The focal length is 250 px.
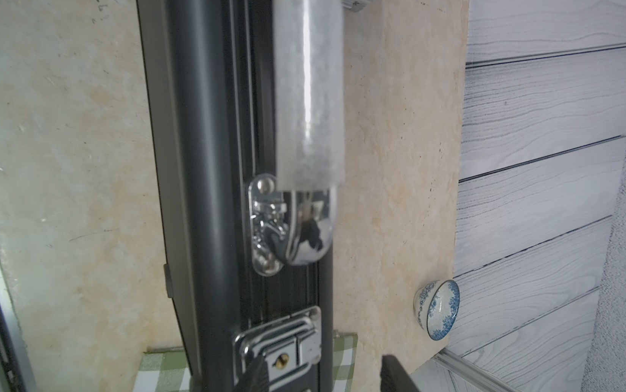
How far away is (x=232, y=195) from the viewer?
83mm

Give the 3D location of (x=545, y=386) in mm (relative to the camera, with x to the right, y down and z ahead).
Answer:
(477, 362, 464)

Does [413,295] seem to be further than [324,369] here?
Yes

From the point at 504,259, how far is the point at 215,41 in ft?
2.12

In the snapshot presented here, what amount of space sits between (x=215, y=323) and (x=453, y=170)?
0.58 meters

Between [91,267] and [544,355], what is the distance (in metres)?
0.75

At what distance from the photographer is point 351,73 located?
0.38 meters

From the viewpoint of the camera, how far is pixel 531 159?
0.48 meters

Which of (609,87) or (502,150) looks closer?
(609,87)

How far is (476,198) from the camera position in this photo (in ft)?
1.81

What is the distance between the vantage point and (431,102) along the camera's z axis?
481 mm

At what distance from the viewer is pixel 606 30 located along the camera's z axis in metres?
0.40

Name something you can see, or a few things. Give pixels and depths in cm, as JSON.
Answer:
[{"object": "chrome latch", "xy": [277, 347], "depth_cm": 8.8}]

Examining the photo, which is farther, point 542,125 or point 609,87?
point 542,125

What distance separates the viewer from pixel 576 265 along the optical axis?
433 mm

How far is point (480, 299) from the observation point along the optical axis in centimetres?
55.2

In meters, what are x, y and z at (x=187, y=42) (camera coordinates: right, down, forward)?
(-0.035, -0.040, 0.077)

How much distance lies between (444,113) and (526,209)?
244 millimetres
